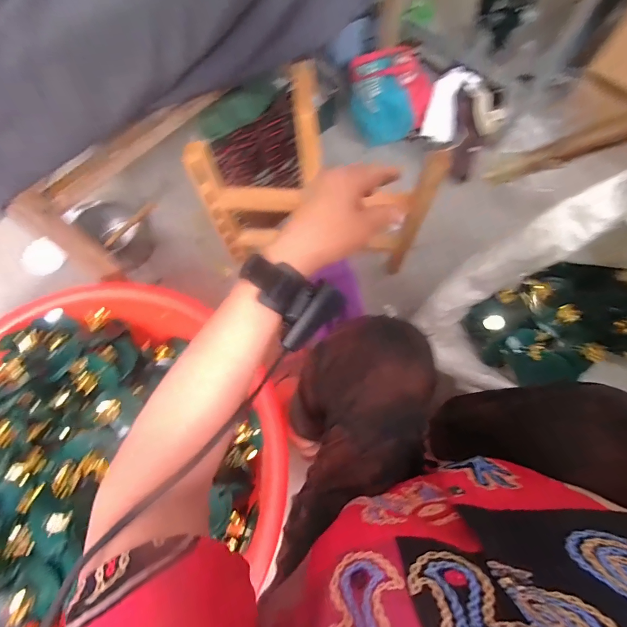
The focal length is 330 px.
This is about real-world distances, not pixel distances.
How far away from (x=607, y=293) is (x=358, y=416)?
0.614 m

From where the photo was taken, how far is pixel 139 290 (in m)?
0.568

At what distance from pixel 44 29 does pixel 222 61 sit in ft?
0.733

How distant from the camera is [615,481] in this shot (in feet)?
0.965

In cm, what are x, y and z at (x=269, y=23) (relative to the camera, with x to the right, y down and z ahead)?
(-6.9, -45.1, 51.4)

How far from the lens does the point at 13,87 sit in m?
0.328

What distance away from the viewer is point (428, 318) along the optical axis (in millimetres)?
555

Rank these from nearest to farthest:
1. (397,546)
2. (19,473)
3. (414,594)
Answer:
1. (414,594)
2. (397,546)
3. (19,473)

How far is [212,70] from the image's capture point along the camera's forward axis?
48.3cm

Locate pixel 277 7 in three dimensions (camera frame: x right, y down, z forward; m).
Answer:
(-0.055, -0.470, 0.508)

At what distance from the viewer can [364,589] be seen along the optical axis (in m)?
0.207

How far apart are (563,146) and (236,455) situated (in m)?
0.595

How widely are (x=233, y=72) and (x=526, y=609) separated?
2.214 feet

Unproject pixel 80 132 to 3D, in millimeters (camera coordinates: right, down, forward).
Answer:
(-264, -206, 376)

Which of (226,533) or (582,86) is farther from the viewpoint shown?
(582,86)

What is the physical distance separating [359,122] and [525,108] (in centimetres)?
40.5

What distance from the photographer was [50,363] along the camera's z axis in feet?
1.818

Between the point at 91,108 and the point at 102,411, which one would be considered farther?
the point at 102,411

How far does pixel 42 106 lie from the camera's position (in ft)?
1.139

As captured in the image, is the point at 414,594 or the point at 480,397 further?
the point at 480,397

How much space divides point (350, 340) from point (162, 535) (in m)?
0.201

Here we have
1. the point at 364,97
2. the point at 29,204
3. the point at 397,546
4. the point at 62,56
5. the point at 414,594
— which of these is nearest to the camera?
the point at 414,594

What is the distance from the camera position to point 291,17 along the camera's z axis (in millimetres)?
538
